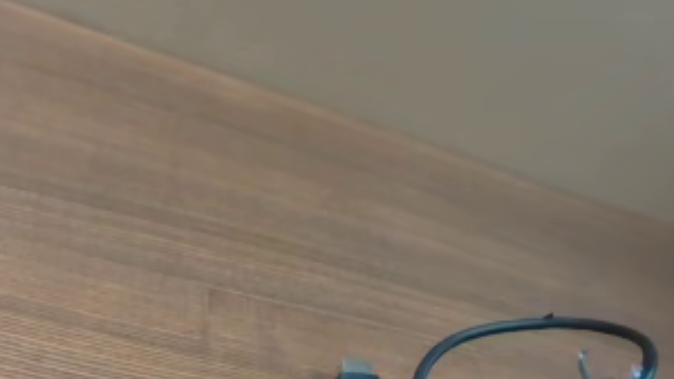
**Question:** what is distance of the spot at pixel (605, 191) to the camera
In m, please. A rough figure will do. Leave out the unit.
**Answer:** 0.76

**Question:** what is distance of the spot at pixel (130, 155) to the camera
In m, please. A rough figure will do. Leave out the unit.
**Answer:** 0.45

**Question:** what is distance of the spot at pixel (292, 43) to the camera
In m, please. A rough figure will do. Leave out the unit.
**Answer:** 0.62

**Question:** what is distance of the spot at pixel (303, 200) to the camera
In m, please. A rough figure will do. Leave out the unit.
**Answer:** 0.50

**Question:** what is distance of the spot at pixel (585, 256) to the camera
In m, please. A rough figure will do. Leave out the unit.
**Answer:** 0.64

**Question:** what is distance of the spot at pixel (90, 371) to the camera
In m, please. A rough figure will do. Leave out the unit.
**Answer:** 0.30

